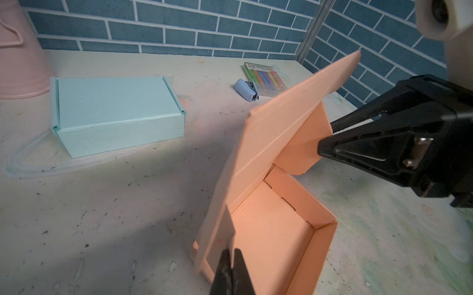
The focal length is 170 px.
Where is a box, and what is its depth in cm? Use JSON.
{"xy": [109, 114], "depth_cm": 21.9}
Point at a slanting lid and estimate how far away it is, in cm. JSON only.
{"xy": [96, 100], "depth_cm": 22.7}
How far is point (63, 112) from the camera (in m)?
0.20
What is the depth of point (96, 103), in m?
0.22
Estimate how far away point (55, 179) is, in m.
0.20
